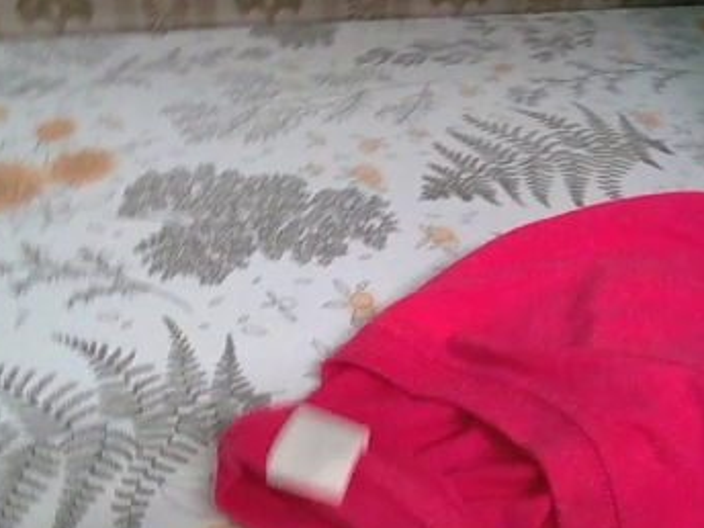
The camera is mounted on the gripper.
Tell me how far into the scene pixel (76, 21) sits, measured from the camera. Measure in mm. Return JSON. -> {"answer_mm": 545}
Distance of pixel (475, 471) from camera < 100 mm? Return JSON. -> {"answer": false}
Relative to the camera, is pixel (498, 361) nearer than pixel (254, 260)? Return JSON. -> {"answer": true}
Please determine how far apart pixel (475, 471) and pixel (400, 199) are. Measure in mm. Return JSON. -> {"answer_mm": 177}
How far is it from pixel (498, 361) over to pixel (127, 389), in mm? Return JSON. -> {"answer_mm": 138}
